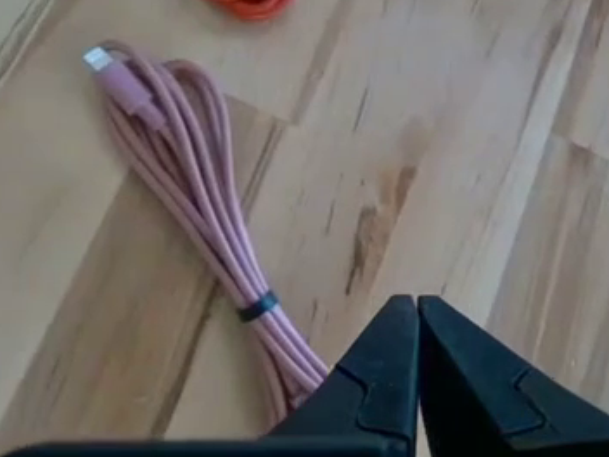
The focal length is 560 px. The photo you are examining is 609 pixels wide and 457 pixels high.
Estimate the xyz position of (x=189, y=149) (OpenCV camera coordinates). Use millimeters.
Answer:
(-35, -25, 180)

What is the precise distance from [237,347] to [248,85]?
8.8 centimetres

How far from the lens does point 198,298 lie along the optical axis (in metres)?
0.184

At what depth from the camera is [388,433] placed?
0.058 m

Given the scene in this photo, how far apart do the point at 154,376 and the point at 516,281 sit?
0.421ft

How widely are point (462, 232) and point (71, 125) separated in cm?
13.6

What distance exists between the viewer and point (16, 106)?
185 mm

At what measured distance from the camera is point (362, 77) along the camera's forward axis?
202mm

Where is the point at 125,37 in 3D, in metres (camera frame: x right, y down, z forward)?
(-0.059, -0.064, 0.192)

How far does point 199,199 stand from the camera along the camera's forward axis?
7.07 inches

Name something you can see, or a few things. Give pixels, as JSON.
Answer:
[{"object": "pink cable", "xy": [194, 168]}]

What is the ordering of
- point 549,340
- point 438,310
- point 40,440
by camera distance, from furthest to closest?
point 549,340 → point 40,440 → point 438,310

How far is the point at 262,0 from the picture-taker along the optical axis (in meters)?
0.191

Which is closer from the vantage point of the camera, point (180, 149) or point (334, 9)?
point (180, 149)

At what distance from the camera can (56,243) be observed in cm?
18.1

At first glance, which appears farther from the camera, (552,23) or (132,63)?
(552,23)

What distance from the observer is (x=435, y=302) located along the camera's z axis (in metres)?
0.099

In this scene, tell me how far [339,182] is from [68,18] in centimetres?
10.4
